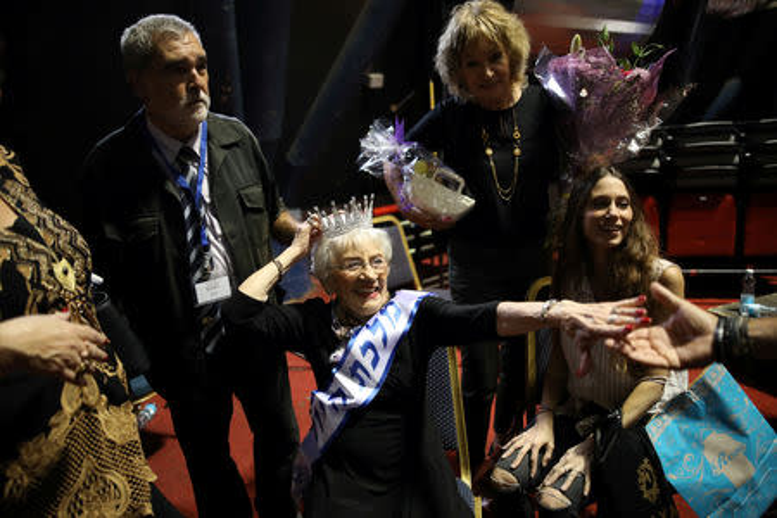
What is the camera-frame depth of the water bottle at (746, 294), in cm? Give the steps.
Opposite edges: (747, 268), (747, 315)
True size parallel to the image plane ≈ 20.8 cm
Size in pixels = 315 - 268 = 47 px
Focal length ≈ 540 px
Depth = focal length · true size / size in pixels = 540 · 20.8 / 47 = 239.0 cm
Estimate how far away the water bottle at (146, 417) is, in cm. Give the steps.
Opposite edges: (156, 404), (138, 423)
True size parallel to the image plane ≈ 16.1 cm
Size in pixels = √((156 - 138)² + (423 - 404)²) = 26 px
Depth = focal length · true size / size in pixels = 540 · 16.1 / 26 = 334.4 cm
